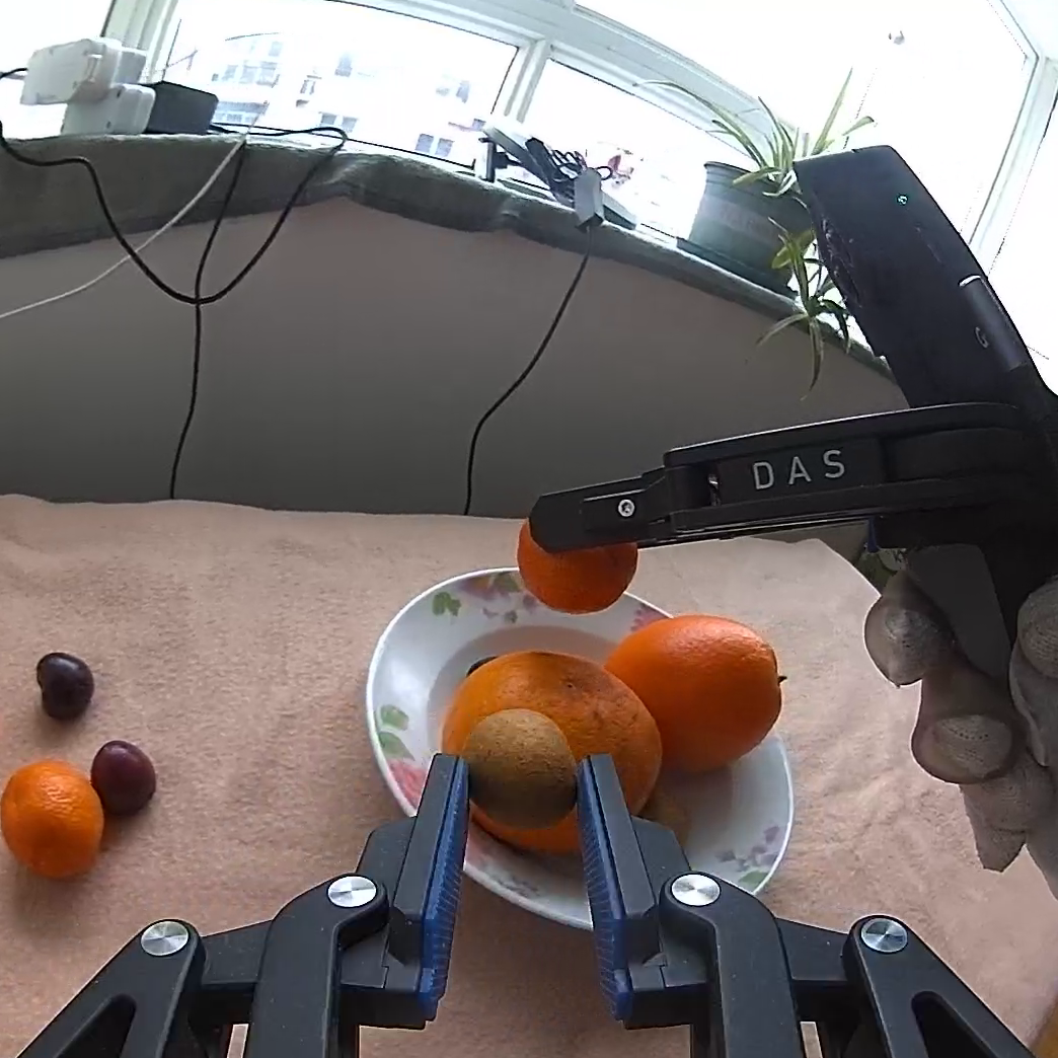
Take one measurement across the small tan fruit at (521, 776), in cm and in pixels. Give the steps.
Actual size ≈ 2.4 cm
Edges: (507, 710), (533, 827)
Apparent size = √((533 - 507)² + (827 - 710)²) = 120 px
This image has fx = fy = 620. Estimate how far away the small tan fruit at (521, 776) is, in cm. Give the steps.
Depth = focal length × actual size / apparent size = 620 × 2.4 / 120 = 12.4 cm
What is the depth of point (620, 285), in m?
0.449
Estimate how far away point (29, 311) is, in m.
0.287
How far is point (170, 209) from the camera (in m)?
0.289
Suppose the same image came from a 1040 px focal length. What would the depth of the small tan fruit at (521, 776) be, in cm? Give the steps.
Depth = focal length × actual size / apparent size = 1040 × 2.4 / 120 = 20.8 cm
